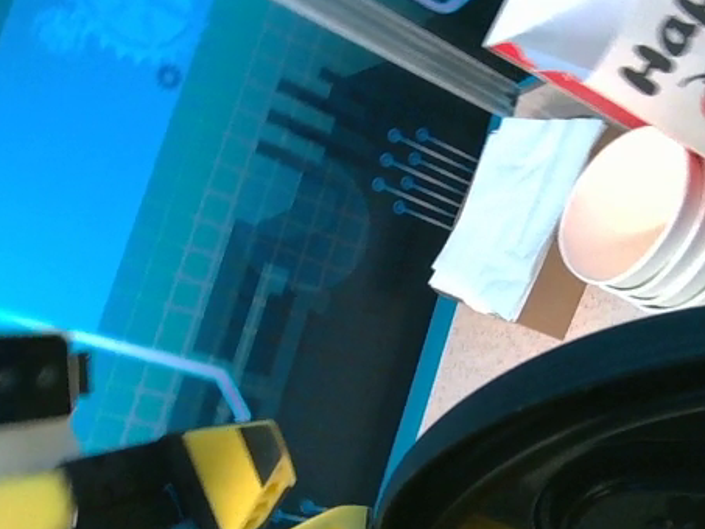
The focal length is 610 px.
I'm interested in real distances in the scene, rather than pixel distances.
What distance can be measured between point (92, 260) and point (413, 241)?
414 mm

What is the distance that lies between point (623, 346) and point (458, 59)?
2.852 ft

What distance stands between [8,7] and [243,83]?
261 mm

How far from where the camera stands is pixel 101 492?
0.878 ft

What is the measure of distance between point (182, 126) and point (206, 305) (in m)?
0.220

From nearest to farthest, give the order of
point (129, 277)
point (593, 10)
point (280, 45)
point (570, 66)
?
1. point (570, 66)
2. point (593, 10)
3. point (129, 277)
4. point (280, 45)

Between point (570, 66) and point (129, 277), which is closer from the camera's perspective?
point (570, 66)

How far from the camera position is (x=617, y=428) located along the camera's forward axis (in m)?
0.060

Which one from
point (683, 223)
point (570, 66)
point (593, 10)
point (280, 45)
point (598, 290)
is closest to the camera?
point (570, 66)

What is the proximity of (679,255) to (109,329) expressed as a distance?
2.081 feet

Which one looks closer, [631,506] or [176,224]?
[631,506]

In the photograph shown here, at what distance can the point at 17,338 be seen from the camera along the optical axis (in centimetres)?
27.3

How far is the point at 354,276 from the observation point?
0.837m

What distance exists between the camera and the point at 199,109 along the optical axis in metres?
0.780

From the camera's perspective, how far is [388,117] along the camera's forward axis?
0.865 m

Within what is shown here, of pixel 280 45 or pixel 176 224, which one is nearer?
pixel 176 224

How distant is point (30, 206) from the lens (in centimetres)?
71.3

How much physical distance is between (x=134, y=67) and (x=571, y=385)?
0.790 meters

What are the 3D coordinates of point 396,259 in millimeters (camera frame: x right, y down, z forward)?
(62, -7, 858)

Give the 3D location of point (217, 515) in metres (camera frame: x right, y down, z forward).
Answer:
(-0.062, 0.115, 0.275)

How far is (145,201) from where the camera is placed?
29.67 inches

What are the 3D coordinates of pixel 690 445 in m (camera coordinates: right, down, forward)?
(0.047, 0.025, 0.080)

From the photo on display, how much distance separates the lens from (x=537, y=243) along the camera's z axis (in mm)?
570
